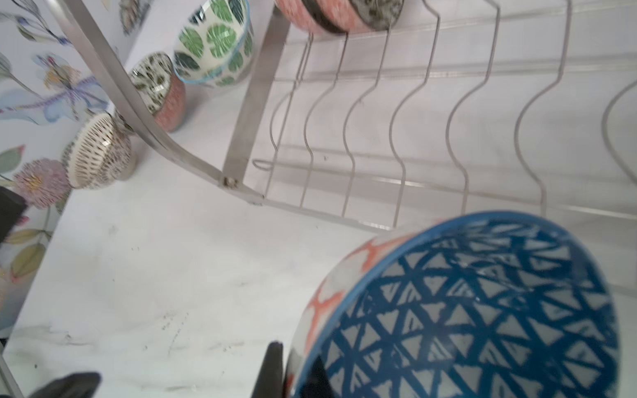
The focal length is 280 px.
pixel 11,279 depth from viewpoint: 45.2 cm
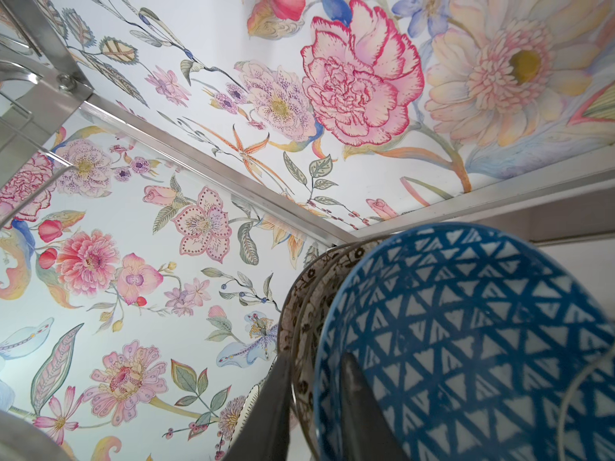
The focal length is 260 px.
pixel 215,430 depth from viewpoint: 60.2 cm
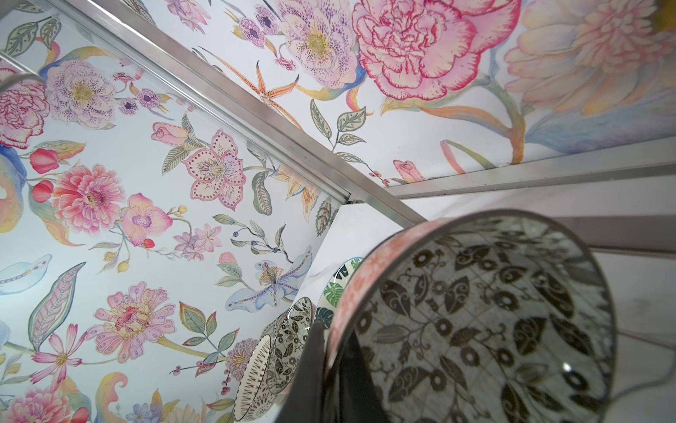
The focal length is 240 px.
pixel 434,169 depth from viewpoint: 34.9 cm
